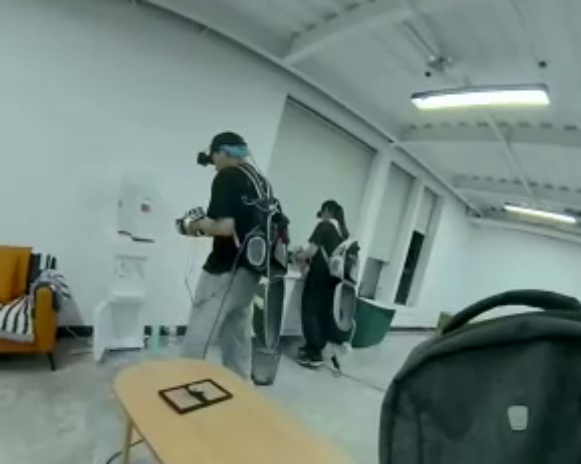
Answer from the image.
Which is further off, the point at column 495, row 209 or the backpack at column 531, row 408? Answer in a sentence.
The point at column 495, row 209 is further.
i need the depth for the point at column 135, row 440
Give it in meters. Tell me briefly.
Maybe 1.08 metres.
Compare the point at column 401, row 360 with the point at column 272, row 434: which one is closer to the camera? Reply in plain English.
The point at column 272, row 434, by the look of it.
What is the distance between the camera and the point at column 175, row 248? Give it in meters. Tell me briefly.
Depth: 2.39 metres.
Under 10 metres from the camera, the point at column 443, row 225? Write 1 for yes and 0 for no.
1
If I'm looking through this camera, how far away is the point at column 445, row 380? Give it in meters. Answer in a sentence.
The depth is 0.23 metres.
